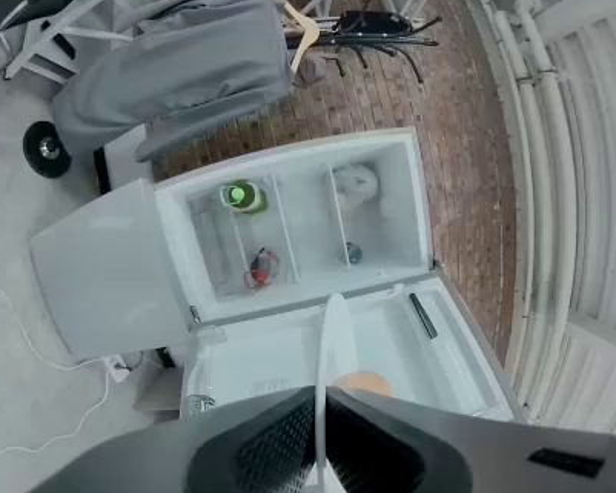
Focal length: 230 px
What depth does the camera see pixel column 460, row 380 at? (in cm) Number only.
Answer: 40.1
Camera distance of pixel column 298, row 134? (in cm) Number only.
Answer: 121.8
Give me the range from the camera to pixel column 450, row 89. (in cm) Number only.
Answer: 117.5
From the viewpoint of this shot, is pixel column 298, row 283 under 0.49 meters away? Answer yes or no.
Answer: No.
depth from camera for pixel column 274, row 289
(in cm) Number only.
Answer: 86.1
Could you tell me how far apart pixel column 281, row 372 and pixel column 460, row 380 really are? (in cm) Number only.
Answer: 42.1
